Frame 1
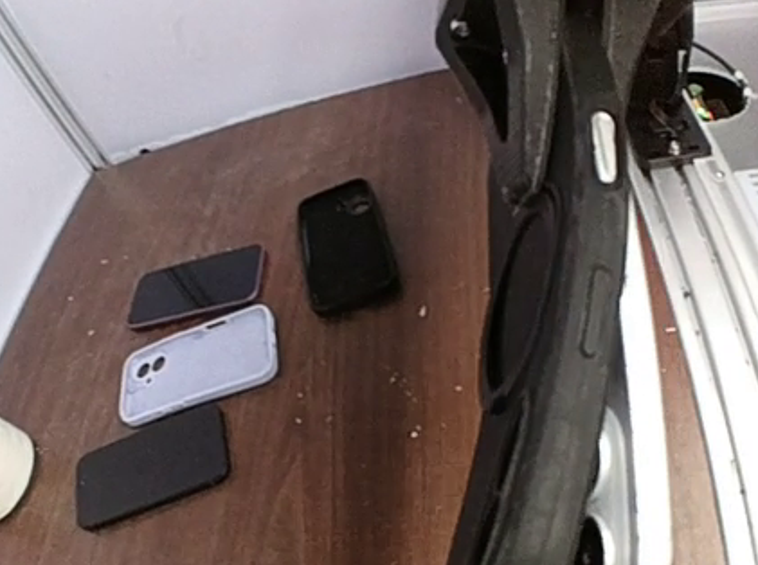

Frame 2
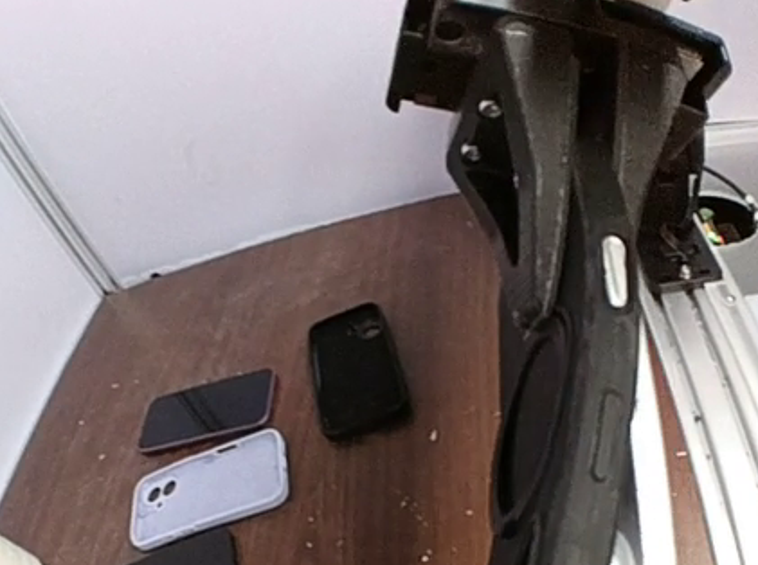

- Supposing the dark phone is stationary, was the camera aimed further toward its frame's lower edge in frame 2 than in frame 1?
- No
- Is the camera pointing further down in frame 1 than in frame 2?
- Yes
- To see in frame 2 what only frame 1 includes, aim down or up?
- Down
